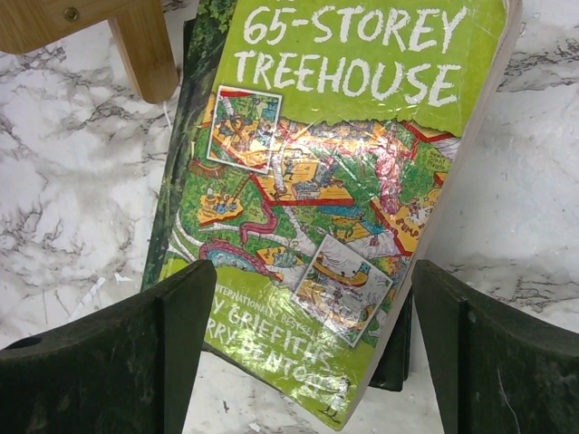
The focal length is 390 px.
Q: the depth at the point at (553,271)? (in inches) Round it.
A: 7 inches
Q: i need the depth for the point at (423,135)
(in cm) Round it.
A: 16 centimetres
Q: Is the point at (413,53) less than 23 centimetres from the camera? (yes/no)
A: yes
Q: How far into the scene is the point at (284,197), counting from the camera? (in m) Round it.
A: 0.19 metres
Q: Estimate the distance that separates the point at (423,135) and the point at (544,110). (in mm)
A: 82 millimetres
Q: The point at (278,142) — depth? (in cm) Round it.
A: 19 centimetres
